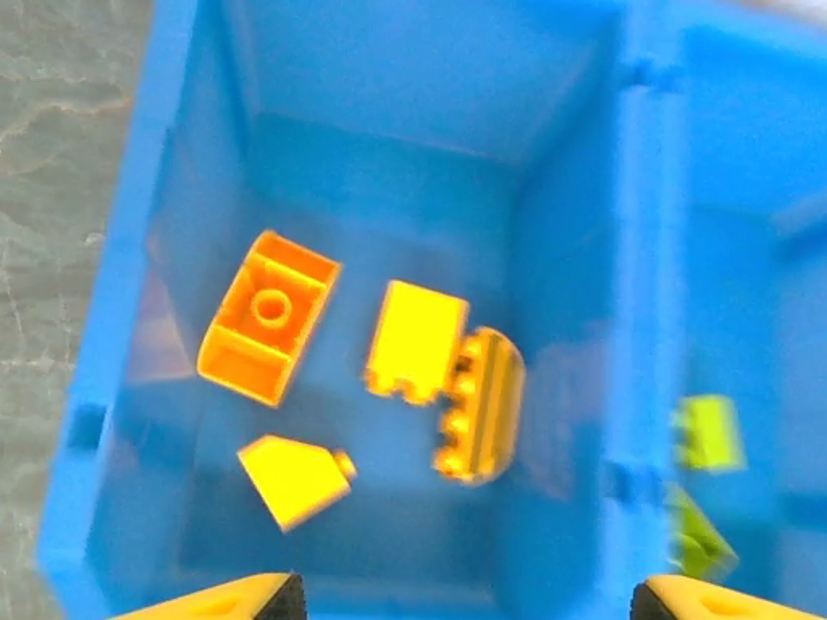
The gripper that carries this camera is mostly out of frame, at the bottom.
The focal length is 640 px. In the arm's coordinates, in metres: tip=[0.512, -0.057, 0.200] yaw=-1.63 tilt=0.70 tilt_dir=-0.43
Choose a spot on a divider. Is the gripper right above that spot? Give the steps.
Divider: at (638, 223)
Where the gripper would land: (347, 535)
Offset right in the picture ≈ 0.078 m
Offset up in the picture ≈ 0.100 m
Picture right, in the arm's axes = (cos(yaw), sin(yaw)) = (cos(-1.63), sin(-1.63)) = (-0.059, -0.998)
Picture up, in the arm's axes = (-sin(yaw), cos(yaw)) = (0.998, -0.059)
Move = offset right · picture right + offset up · picture up = 0.078 · (-0.059, -0.998) + 0.100 · (0.998, -0.059) = (0.095, -0.084) m
Target = tip + move = (0.512, -0.057) + (0.095, -0.084) = (0.607, -0.141) m
Distance to move = √(0.095² + (-0.084)²) = 0.127 m
Lined up (within 0.02 m)? 0.127 ≥ 0.02, so no
